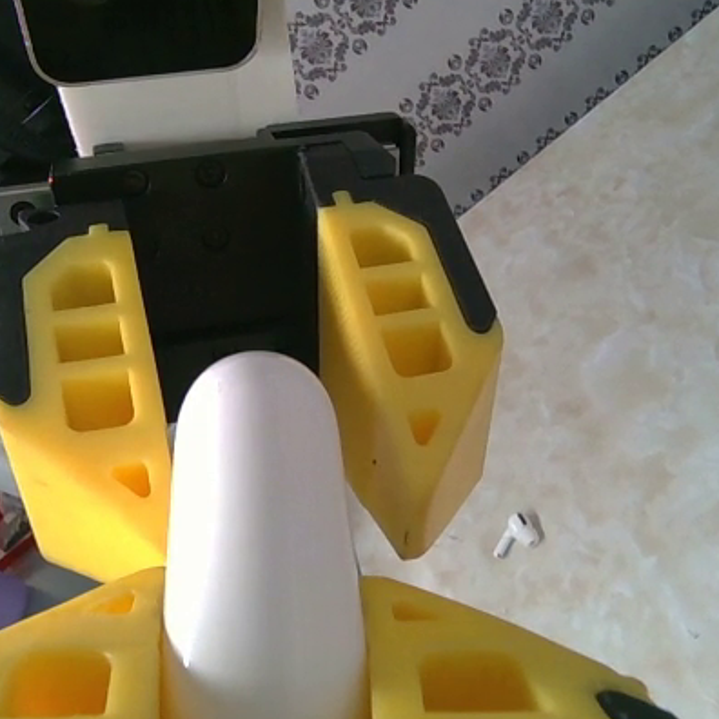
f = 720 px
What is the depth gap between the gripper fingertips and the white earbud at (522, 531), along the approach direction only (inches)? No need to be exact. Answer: 11 inches
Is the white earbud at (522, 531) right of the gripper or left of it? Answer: right
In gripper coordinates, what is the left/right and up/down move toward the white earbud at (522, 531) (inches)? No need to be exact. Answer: 6 inches right, 9 inches down
